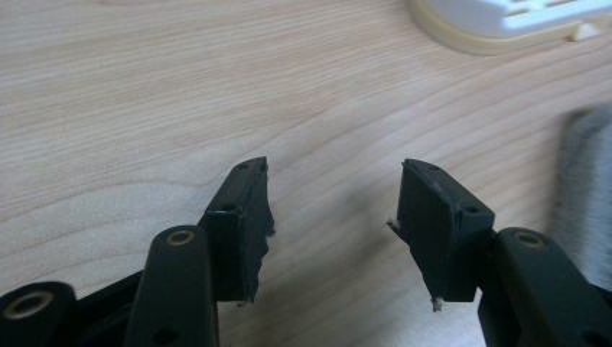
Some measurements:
depth of the spot at <259, 39> ... 0.151 m
distance camera to the dish at <484, 18> ... 0.138 m
depth of the spot at <90, 107> ... 0.129 m
the dish at <484, 18> distance from the spot at <189, 48> ... 0.134 m
more distant: the spot at <527, 31> or the spot at <95, 114> ... the spot at <527, 31>
measured distance the spot at <259, 39> to the spot at <90, 107> ... 0.080 m
